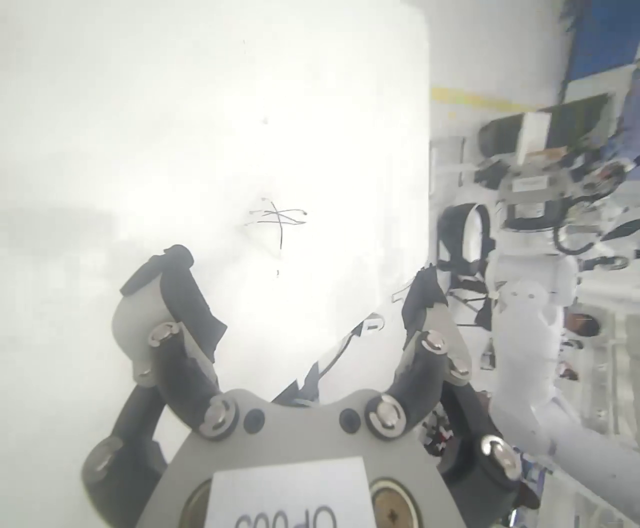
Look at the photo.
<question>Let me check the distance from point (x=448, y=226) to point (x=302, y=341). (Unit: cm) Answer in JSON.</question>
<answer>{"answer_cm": 230.8}</answer>
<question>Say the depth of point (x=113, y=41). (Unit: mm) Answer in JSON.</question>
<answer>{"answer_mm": 197}</answer>
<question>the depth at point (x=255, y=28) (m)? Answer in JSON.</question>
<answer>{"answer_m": 0.270}</answer>
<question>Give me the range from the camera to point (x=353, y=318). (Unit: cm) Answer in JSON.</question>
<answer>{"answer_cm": 49.3}</answer>
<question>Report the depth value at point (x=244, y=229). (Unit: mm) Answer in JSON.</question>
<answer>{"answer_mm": 300}</answer>
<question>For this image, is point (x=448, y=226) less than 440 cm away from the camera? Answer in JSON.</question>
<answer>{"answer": true}</answer>
